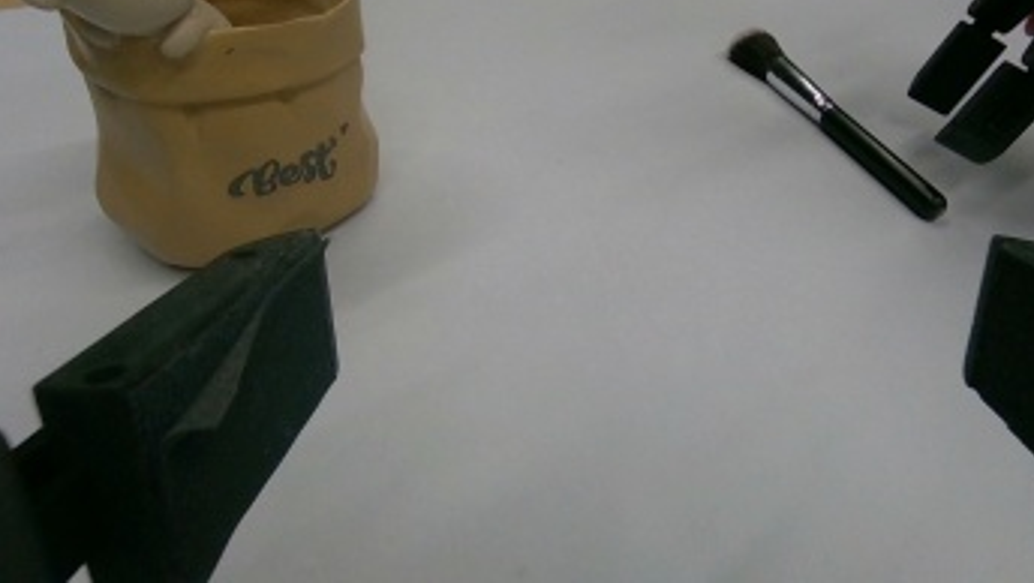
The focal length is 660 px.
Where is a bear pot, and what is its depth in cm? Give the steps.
Position in the image: (229, 118)
Edges: (94, 108), (358, 0)
Apparent size = √((358 − 94)² + (108 − 0)²) = 285 px
Physical size ≈ 7.6 cm
Distance = focal length × physical size ÷ apparent size = 660 × 7.6 ÷ 285 = 17.6 cm
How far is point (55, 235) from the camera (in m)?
0.207
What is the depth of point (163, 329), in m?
0.064
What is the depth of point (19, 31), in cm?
29.6
